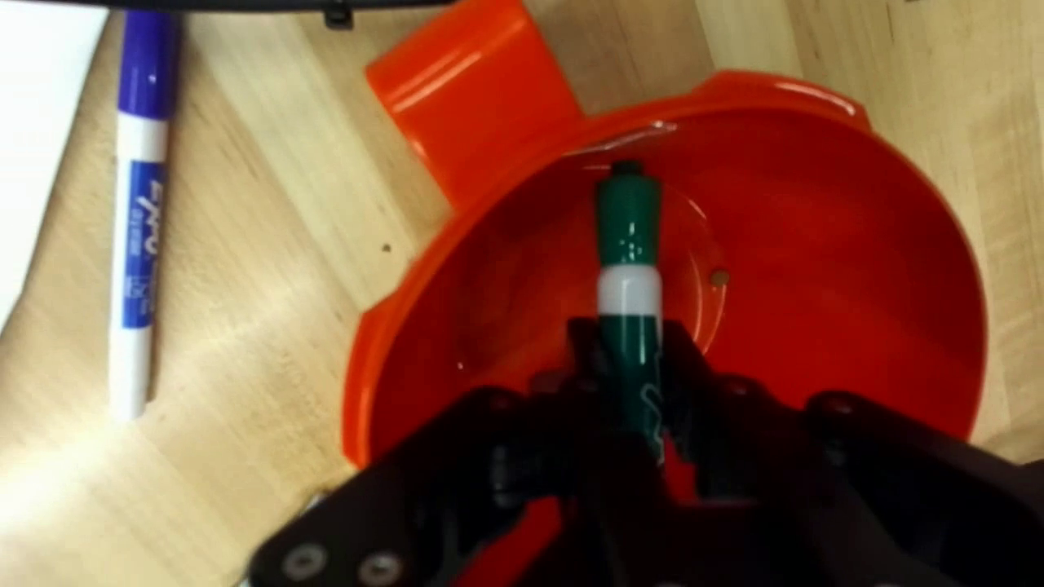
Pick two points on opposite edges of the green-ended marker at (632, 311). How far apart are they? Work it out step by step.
Real size ≈ 1.6 cm
Endpoints: (598, 312), (661, 311)
Size in pixels = √((661 − 598)² + (312 − 311)²) = 63 px
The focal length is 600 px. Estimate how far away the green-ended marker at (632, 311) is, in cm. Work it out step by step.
Distance from the camera = focal length × real size ÷ size in pixels = 600 × 1.6 ÷ 63 = 15.2 cm
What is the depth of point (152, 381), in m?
0.189
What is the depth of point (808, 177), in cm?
14.9
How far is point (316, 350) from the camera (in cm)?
19.4
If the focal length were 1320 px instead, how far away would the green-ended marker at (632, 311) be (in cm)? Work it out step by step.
Distance from the camera = focal length × real size ÷ size in pixels = 1320 × 1.6 ÷ 63 = 33.5 cm
